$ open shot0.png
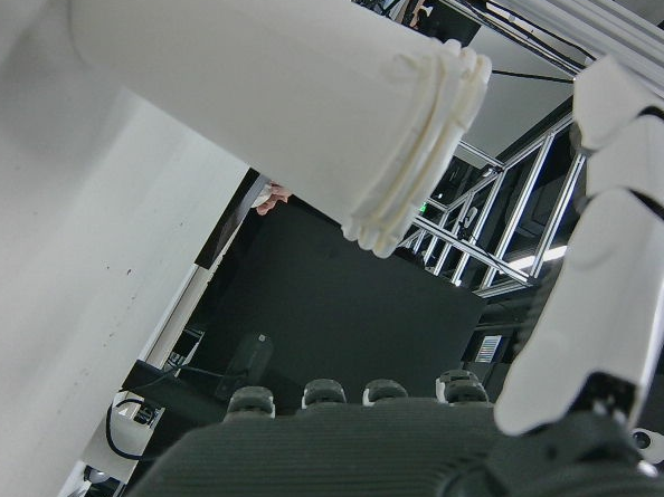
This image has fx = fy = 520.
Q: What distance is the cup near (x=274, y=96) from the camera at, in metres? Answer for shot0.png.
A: around 0.148 m
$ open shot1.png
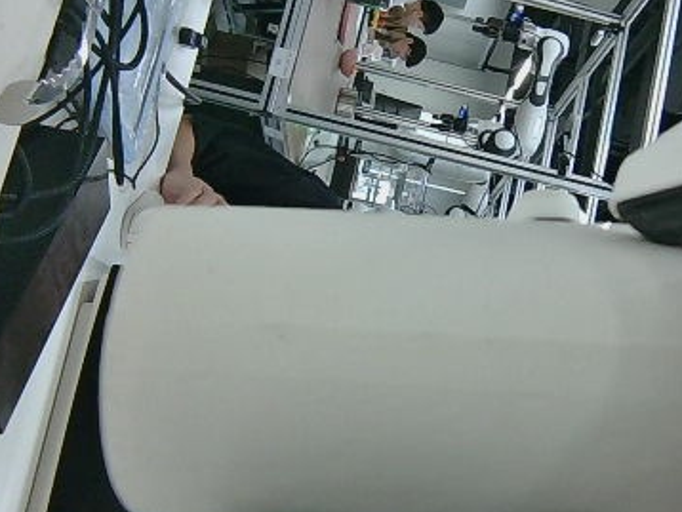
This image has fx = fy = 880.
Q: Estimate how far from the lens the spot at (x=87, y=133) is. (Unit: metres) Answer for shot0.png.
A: around 0.197 m
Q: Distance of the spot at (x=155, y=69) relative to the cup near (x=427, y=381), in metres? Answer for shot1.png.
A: around 0.935 m
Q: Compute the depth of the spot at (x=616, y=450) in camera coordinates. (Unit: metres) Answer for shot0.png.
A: around 0.068 m
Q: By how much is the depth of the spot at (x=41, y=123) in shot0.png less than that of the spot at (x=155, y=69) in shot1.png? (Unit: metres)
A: 0.826 m
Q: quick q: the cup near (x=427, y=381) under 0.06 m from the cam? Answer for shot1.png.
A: no
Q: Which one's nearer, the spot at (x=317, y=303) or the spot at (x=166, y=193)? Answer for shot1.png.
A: the spot at (x=317, y=303)
